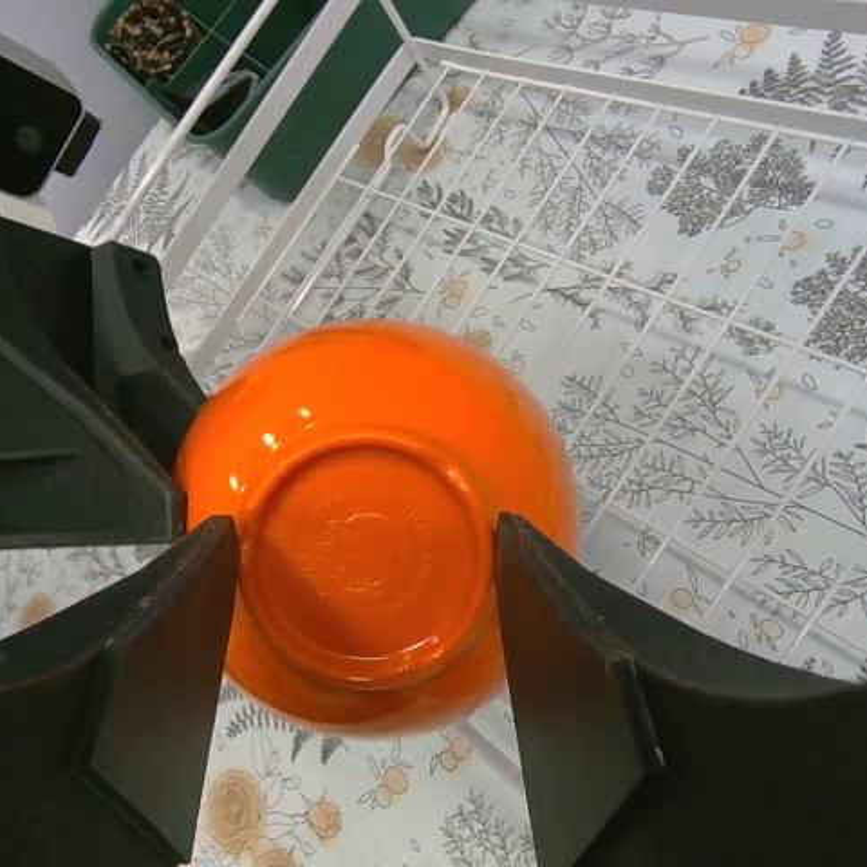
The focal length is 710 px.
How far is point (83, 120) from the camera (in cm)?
23.8
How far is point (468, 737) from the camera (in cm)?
32.2
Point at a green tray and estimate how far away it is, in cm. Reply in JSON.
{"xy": [367, 40], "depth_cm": 42.7}
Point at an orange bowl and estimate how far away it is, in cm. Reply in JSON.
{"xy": [363, 452], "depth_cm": 15.1}
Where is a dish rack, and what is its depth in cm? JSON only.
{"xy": [748, 401], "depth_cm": 30.5}
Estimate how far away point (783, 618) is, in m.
0.275
